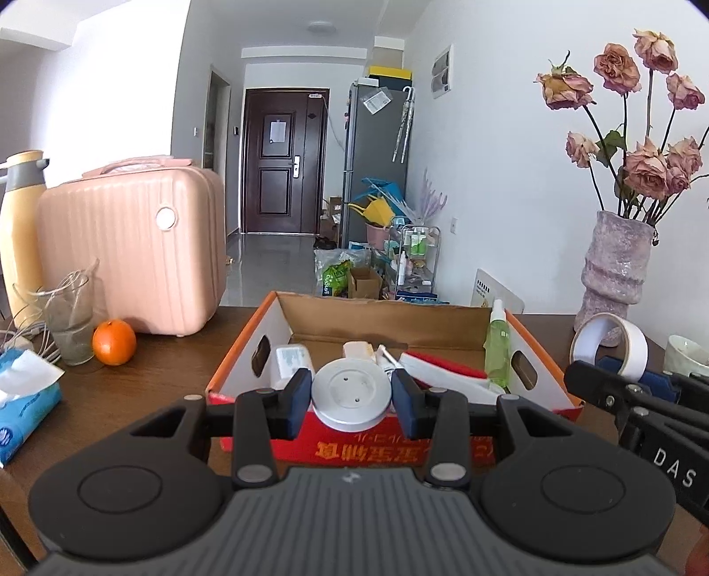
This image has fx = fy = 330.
depth diff point x=260, y=77 - point x=407, y=148: 0.98 metres
depth diff point x=280, y=142 - point x=205, y=130: 1.24 metres
depth diff point x=413, y=284 - point x=176, y=371: 1.72 metres
